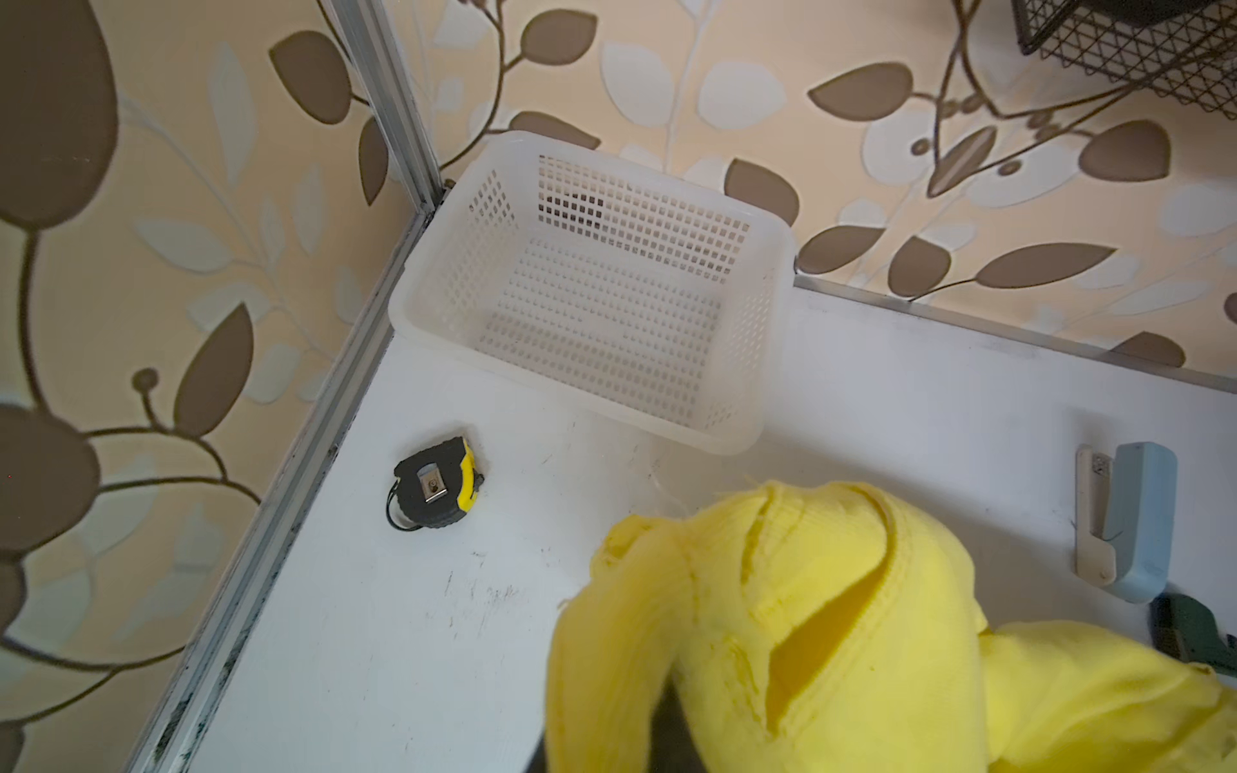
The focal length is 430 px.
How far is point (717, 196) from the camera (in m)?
0.47
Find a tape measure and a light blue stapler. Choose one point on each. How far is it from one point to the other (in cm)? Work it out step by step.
Tape measure: pixel (440, 478), depth ~ 39.8 cm
Light blue stapler: pixel (1127, 484), depth ~ 45.0 cm
Gap across the image ~ 69.7 cm
Depth gap = 45.0 - 39.8 = 5.2 cm
Straight-line distance = sqrt(gap across the image**2 + depth gap**2) = sqrt(69.7**2 + 5.2**2) = 69.9 cm
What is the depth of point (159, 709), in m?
0.38
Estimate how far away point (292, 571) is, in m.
0.39
